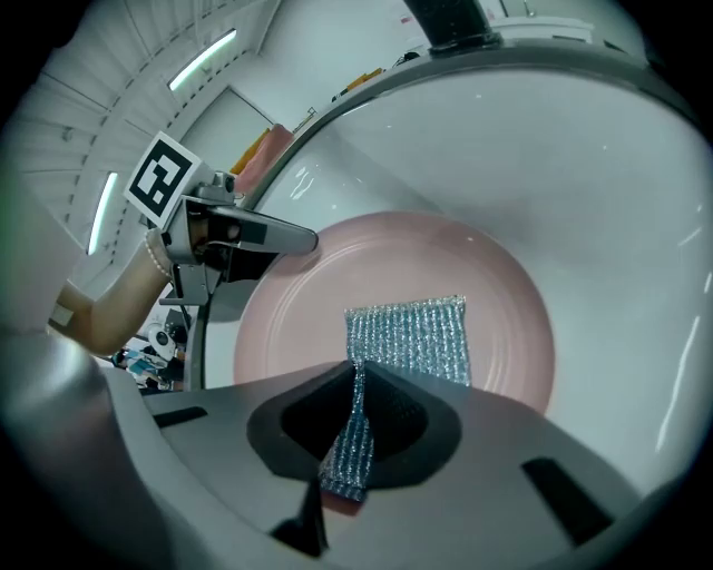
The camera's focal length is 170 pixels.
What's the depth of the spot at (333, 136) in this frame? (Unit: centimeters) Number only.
18.4

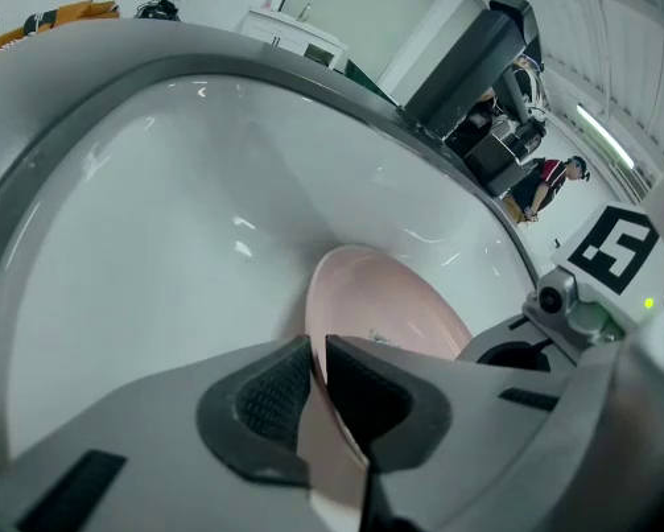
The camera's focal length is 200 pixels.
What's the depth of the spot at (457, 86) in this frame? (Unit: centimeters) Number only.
12.1

